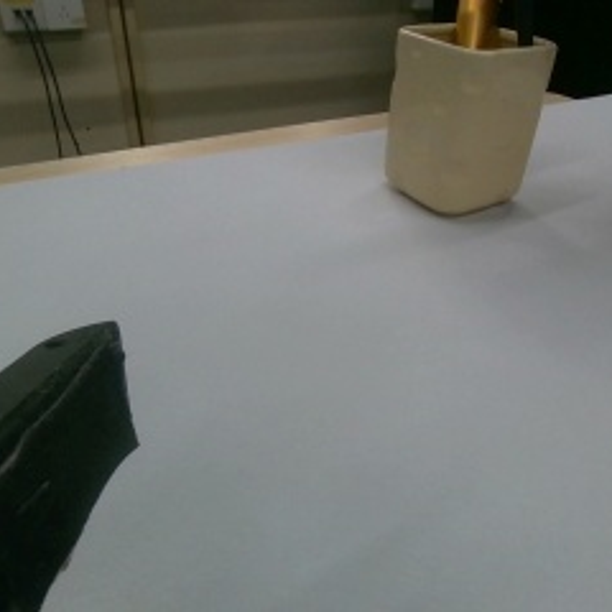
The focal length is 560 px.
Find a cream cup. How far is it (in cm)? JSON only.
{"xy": [465, 121], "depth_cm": 33.6}
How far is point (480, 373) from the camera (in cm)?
25.5
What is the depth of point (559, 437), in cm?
22.6
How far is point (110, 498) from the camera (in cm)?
19.3
